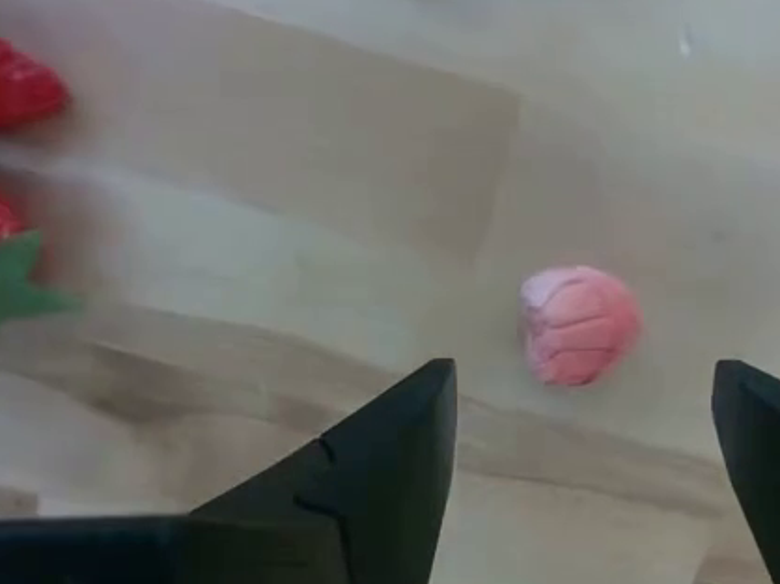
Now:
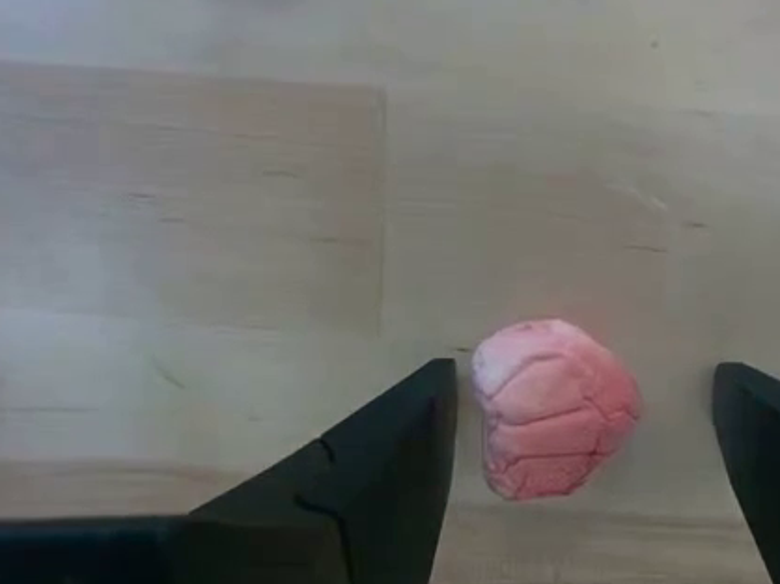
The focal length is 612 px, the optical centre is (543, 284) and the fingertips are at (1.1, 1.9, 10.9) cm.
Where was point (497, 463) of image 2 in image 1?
[542, 356]
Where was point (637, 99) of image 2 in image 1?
[691, 141]
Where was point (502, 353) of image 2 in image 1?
[548, 279]
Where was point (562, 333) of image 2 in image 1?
[592, 273]
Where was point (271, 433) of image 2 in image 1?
[374, 329]
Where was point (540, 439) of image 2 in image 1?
[573, 337]
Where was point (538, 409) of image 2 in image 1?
[572, 315]
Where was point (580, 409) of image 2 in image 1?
[601, 316]
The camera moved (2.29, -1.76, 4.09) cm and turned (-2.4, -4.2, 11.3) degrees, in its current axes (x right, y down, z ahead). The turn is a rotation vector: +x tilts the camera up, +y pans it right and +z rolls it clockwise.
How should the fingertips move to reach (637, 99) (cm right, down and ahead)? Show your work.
Match in image 1: (691, 141)
Lens distortion: small
With the camera's turn undone = (691, 141) rotated by (2.4, 4.2, -11.3) degrees = (706, 79)
Parallax in x = 706 - 637 = 69 px
Pixels from centre = 706 - 543 = 163 px
Depth = (focal length · move right - pixels from centre · move ahead) / parallax = (612 · 2.29 - 163 · 4.09) / 69 = (1401.48 - 666.67) / 69 = 734.81 / 69 = 10.6 cm
Right of the camera = (x - centre x) · depth / focal length = (637 - 543) · 10.6 / 612 = 1.6 cm
Down from the camera = (y - centre y) · depth / focal length = (99 - 284) · 10.6 / 612 = -3.2 cm
From the fingertips = (right, down, depth) - fingertips = (1.6, -3.2, 10.6) - (1.1, 1.9, 10.9) = (0.5, -5.1, -0.3) cm
Between the fingers? no
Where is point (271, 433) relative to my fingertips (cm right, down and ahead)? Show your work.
Match in image 1: (374, 329)
Lens distortion: small
With the camera's turn undone = (374, 329) rotated by (2.4, 4.2, -11.3) degrees = (431, 330)
Parallax in x = 431 - 271 = 160 px
Pixels from centre = 431 - 543 = -112 px
Depth = (focal length · move right - pixels from centre · move ahead) / parallax = (612 · 2.29 - (-112) · 4.09) / 160 = (1401.48 - (-458.08)) / 160 = 1859.56 / 160 = 11.6 cm
Right of the camera = (x - centre x) · depth / focal length = (271 - 543) · 11.6 / 612 = -5.2 cm
Down from the camera = (y - centre y) · depth / focal length = (433 - 284) · 11.6 / 612 = 2.8 cm
From the fingertips = (right, down, depth) - fingertips = (-5.2, 2.8, 11.6) - (1.1, 1.9, 10.9) = (-6.3, 0.9, 0.7) cm
Between the fingers? no
